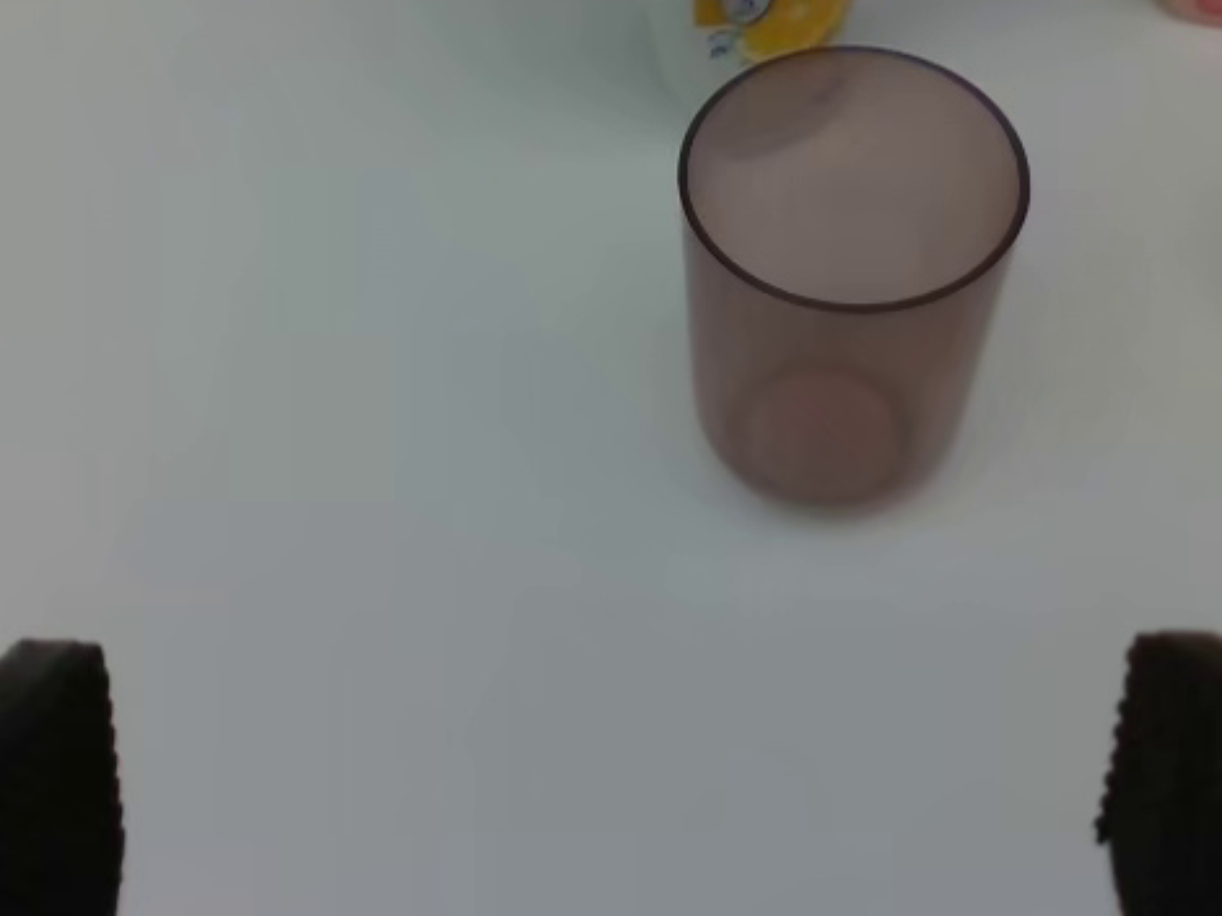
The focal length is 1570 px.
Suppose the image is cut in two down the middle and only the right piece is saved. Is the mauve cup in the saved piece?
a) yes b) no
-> a
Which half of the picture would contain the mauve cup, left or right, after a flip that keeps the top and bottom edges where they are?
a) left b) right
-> a
